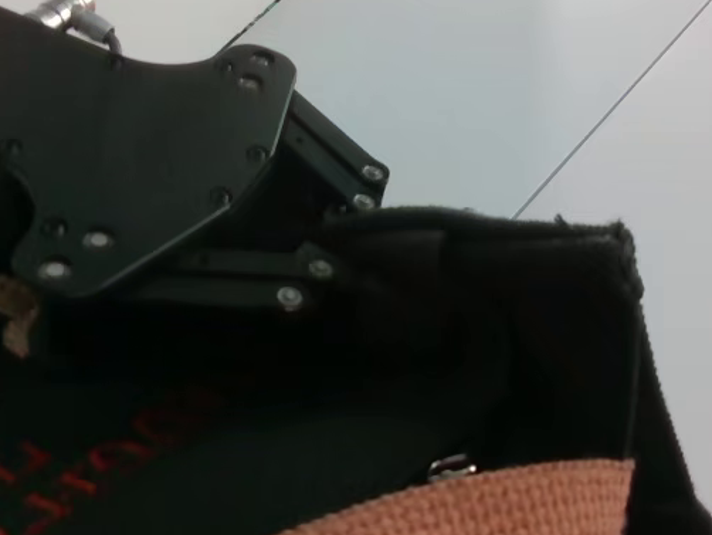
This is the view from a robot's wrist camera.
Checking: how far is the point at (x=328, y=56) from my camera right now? 81.8 cm.
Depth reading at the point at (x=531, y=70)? Somewhere near 75.0 cm.
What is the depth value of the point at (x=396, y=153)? Somewhere near 72.8 cm.
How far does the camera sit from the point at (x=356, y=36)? 82.5 cm, roughly.
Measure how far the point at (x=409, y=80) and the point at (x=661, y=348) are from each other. Roughly 33.7 cm in a straight line.
